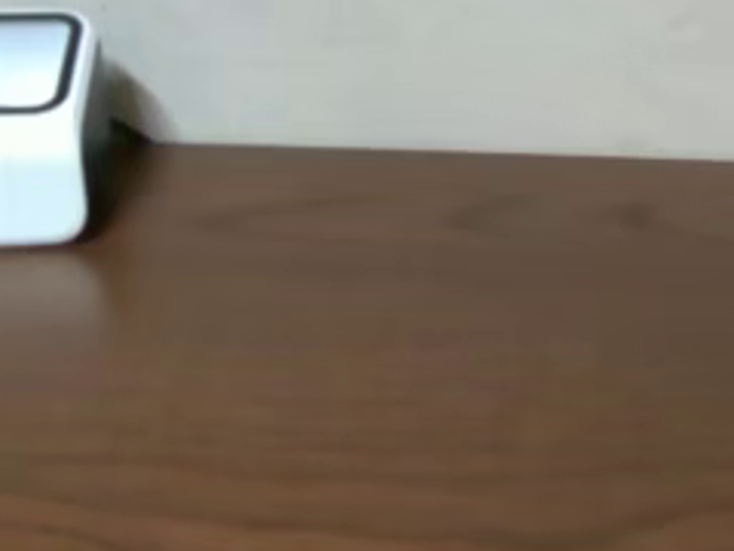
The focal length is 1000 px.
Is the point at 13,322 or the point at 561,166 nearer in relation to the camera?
the point at 13,322

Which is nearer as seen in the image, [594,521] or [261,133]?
[594,521]

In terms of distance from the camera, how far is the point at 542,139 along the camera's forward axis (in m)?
0.601

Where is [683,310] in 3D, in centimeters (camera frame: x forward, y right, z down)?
(45.2, 14.8, 1.6)

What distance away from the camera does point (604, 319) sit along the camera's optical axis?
445mm

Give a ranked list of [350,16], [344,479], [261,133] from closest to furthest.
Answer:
[344,479], [350,16], [261,133]

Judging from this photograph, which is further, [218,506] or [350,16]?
[350,16]

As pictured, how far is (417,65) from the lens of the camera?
0.586m

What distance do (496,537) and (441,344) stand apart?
0.118 metres

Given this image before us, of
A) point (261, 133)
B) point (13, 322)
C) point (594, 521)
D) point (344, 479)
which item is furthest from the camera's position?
point (261, 133)

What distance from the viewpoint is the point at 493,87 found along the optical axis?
0.587 m

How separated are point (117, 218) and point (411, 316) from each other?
0.598 ft

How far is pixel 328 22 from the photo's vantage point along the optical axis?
58.0 centimetres

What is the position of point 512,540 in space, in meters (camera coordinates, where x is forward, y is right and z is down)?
(0.331, 0.050, 0.089)

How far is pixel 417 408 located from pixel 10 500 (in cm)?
15.1

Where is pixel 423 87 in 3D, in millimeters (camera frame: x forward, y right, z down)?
(592, 35, -111)

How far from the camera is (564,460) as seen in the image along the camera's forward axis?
36.4 centimetres

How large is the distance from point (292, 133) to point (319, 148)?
0.019 meters

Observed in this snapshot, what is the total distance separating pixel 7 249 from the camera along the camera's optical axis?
0.512m

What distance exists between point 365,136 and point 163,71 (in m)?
0.125

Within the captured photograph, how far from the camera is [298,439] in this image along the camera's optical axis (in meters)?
0.379

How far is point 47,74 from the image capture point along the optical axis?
0.518 meters

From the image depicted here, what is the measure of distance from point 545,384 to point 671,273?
0.117 metres
